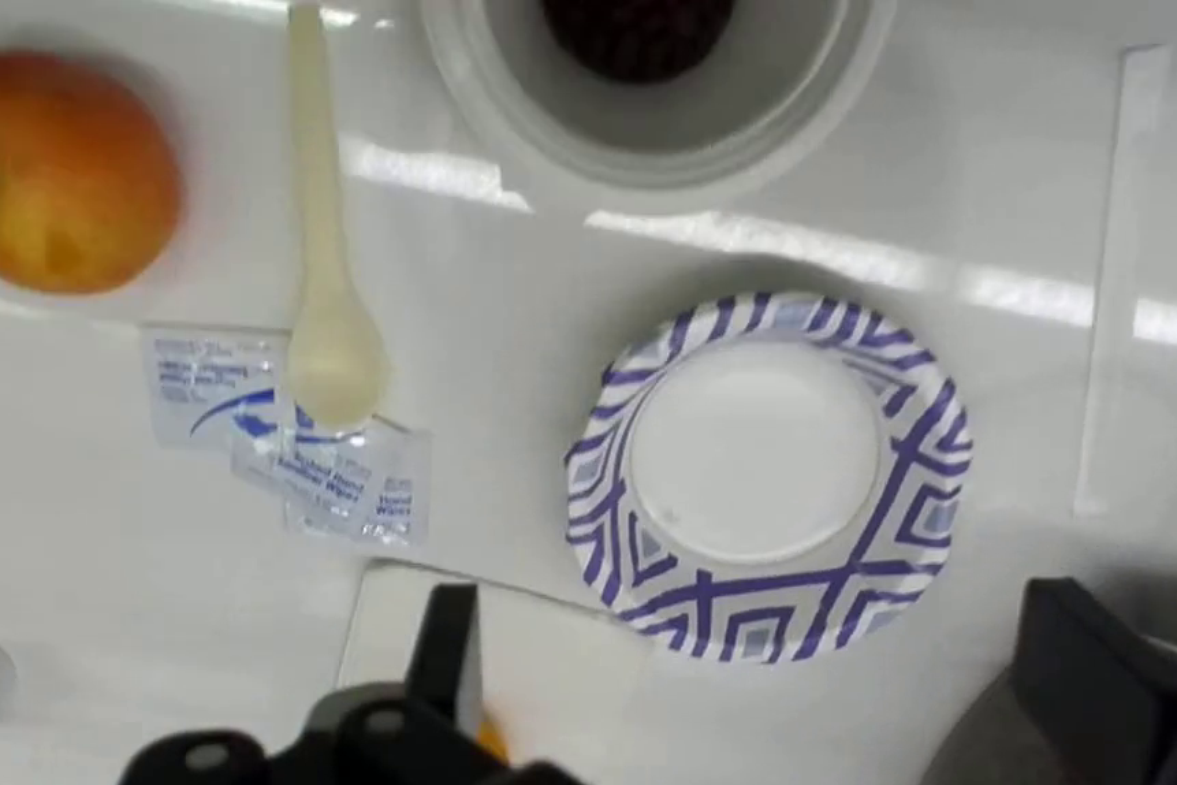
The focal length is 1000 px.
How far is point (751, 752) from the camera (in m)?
0.459
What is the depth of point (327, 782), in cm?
11.2
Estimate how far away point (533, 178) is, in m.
0.349
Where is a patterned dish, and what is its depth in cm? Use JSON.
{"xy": [767, 613], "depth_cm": 40.1}
